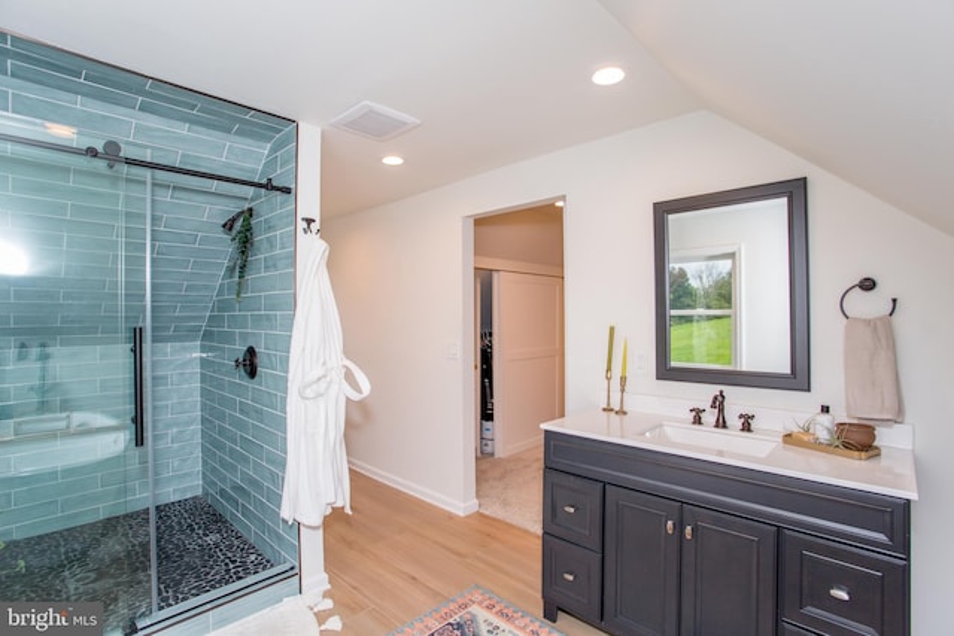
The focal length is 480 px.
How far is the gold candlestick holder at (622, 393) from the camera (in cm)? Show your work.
Endpoints: (620, 376), (621, 415)
Actual size ≈ 21.3 cm
Size in the image = √((621 − 620)² + (415 − 376)²) = 39 px
Distance from the camera = focal length × actual size ÷ size in the image = 480 × 21.3 ÷ 39 = 262.2 cm
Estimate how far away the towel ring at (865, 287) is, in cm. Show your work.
Endpoints: (839, 299), (897, 299)
Actual size ≈ 23.8 cm
Size in the image = 897 − 839 = 58 px
Distance from the camera = focal length × actual size ÷ size in the image = 480 × 23.8 ÷ 58 = 197.0 cm
